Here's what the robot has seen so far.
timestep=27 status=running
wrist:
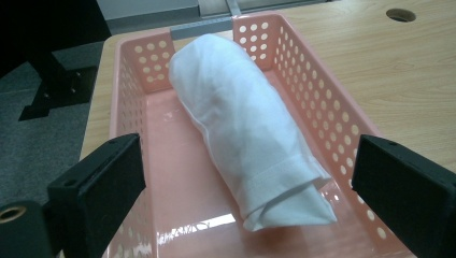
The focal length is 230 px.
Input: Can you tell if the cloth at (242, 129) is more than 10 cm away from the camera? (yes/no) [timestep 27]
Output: yes
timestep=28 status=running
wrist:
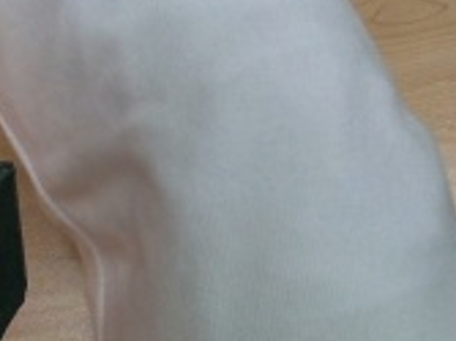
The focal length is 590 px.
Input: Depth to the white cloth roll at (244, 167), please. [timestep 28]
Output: 9.9 cm
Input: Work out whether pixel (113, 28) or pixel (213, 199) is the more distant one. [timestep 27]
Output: pixel (113, 28)
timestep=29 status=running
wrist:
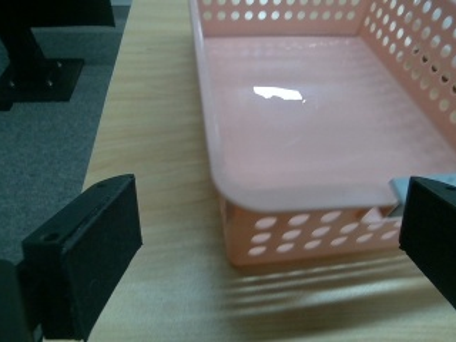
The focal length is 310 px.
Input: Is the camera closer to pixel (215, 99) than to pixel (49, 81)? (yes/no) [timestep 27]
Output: yes
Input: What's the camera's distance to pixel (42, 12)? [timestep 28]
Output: 13.8 cm
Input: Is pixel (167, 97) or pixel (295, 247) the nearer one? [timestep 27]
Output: pixel (295, 247)
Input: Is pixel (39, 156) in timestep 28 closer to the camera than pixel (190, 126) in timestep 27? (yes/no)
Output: yes
